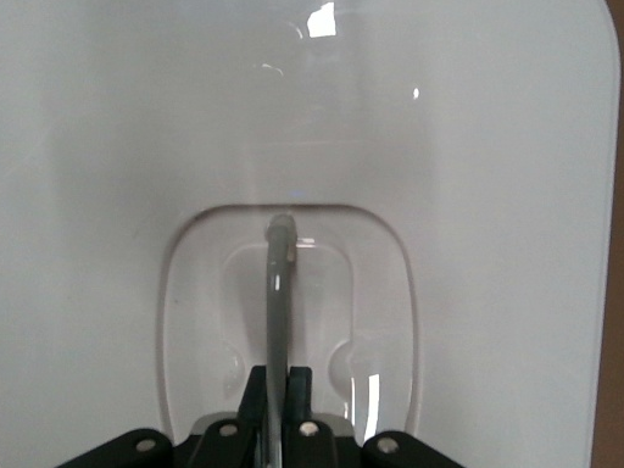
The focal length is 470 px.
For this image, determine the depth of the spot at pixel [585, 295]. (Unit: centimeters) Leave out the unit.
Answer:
16.5
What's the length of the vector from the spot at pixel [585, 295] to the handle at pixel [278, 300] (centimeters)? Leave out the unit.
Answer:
10.7
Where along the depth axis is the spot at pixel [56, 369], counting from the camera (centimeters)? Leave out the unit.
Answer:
18.0
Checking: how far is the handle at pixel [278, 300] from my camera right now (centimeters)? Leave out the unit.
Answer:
16.4
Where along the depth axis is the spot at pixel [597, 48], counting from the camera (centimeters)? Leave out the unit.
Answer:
15.2
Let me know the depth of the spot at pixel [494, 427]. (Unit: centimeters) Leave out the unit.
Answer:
17.3
